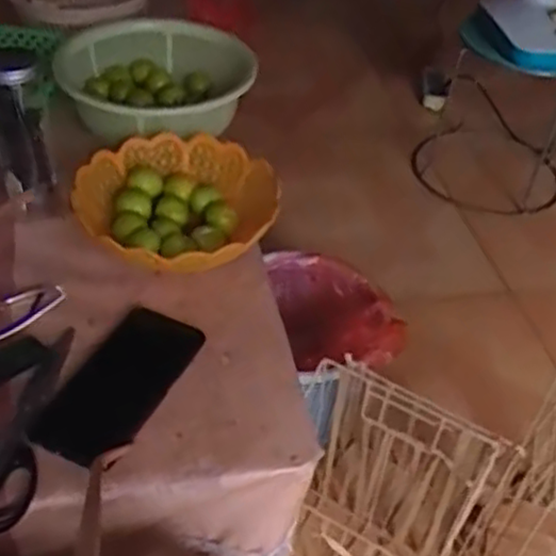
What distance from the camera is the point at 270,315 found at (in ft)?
2.177

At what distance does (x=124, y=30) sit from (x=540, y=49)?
0.781m

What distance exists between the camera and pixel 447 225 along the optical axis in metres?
1.546

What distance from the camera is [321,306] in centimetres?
106.2

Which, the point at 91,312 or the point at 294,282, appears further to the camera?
the point at 294,282

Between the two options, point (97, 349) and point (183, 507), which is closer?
point (183, 507)

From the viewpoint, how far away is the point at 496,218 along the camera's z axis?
154.3cm

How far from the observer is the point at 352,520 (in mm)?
998

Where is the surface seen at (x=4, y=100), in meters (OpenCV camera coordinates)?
(-0.264, -0.171, 0.710)

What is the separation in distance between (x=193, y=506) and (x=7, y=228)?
31.5cm

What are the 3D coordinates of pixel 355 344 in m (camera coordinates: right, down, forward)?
(0.103, 0.089, 0.984)

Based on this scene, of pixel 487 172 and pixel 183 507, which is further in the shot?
pixel 487 172

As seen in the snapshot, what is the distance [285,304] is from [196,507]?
531 mm

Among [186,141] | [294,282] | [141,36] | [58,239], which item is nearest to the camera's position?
[58,239]

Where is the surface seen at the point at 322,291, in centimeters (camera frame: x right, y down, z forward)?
(6.4, 2.0, 106.7)

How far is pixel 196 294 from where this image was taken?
69.8cm

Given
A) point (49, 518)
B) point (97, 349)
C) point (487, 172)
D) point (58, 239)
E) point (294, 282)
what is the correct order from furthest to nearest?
point (487, 172) > point (294, 282) > point (58, 239) > point (97, 349) > point (49, 518)

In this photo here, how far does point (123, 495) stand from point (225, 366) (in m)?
0.148

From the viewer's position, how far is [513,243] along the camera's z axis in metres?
1.483

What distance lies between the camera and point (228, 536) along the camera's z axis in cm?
60.8

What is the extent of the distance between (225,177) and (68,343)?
276mm

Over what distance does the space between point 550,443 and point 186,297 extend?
1.741 feet

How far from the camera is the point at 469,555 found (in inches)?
38.07
